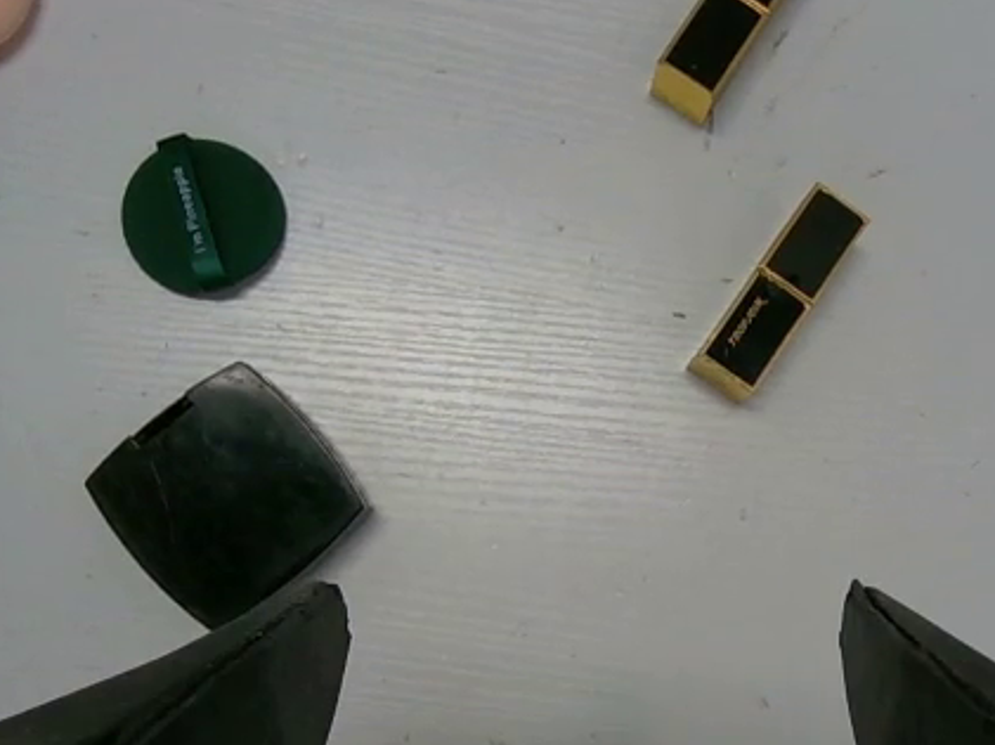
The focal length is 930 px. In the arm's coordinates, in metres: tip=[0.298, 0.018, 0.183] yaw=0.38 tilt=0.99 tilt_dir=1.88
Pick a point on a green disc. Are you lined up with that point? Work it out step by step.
Green disc: pixel (202, 211)
Going straight down, the gripper lands at: (559, 598)
Error right in the image ≈ -0.120 m
Error up in the image ≈ 0.125 m
Image right, in the arm's axes = (cos(yaw), sin(yaw)) = (cos(0.38), sin(0.38)) = (0.929, 0.371)
Image up, in the arm's axes = (-sin(yaw), cos(yaw)) = (-0.371, 0.929)
Move = error right × image right + error up × image up = -0.120 × (0.929, 0.371) + 0.125 × (-0.371, 0.929) = (-0.158, 0.072) m
Target = tip + move = (0.298, 0.018) + (-0.158, 0.072) = (0.140, 0.090) m
Length of the move = √((-0.158)² + 0.072²) = 0.174 m
Lined up (within 0.02 m)? 0.174 ≥ 0.02, so no
